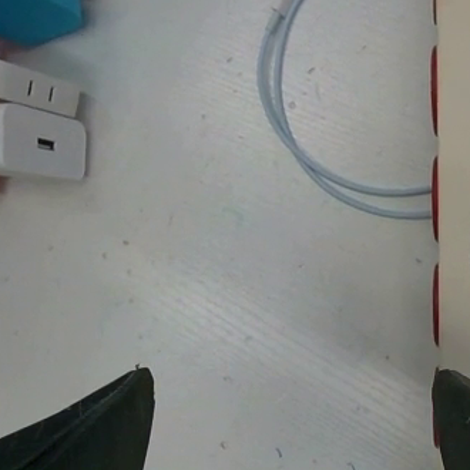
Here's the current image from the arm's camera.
Which way should the gripper move sideways to back away from the white adapter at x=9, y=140, right or left, from the camera's view?
Answer:
right
From the camera's view, does the blue plug add to the count of things on the gripper's right side?
Answer:
no
